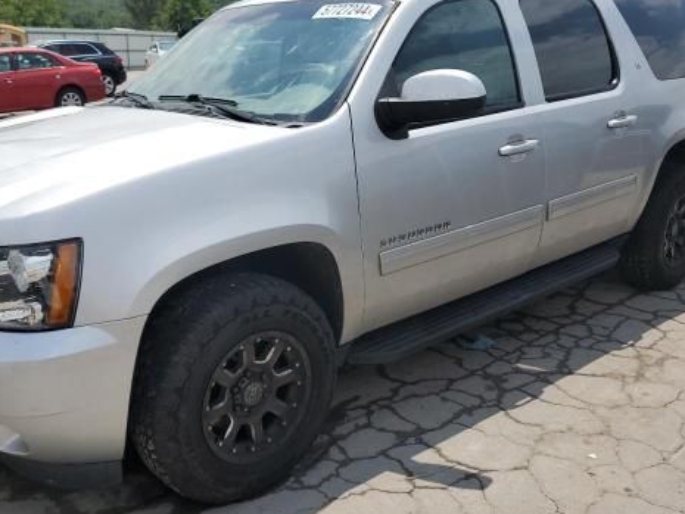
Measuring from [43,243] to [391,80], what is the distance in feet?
5.11

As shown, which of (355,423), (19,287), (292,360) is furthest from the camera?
(355,423)

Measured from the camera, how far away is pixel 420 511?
2.74 metres

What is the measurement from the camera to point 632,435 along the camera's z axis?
129 inches

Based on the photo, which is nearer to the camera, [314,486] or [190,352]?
[190,352]

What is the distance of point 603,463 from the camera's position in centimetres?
307

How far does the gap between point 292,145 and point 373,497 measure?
1343 mm

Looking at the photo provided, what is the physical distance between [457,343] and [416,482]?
1418 millimetres

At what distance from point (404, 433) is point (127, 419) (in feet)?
4.37

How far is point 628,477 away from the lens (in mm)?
2974

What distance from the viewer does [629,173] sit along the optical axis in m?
4.29

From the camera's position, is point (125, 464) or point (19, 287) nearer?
point (19, 287)

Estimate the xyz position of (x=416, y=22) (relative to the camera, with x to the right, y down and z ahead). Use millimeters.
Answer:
(312, -998, 3194)

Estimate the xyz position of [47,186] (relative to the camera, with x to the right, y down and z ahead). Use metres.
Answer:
(-0.92, -0.22, 2.29)

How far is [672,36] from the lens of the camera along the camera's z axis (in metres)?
4.71

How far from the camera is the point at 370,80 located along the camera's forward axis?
9.73ft

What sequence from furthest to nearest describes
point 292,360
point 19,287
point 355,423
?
point 355,423 → point 292,360 → point 19,287

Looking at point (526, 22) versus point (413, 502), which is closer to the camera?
point (413, 502)

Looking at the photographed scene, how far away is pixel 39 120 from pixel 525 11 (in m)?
2.41

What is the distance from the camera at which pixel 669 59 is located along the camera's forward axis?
15.2 feet

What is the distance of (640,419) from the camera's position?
343 cm

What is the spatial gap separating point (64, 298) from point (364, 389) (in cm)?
187

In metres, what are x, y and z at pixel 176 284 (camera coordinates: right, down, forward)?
(-0.55, 0.09, 2.46)
